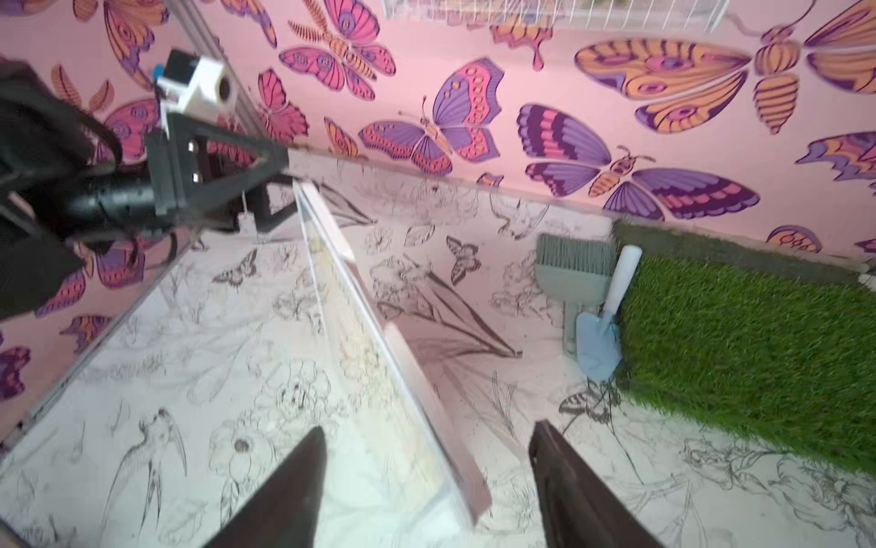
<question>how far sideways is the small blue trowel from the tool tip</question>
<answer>23.1 cm to the right</answer>
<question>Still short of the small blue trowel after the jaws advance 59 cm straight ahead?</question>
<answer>No</answer>
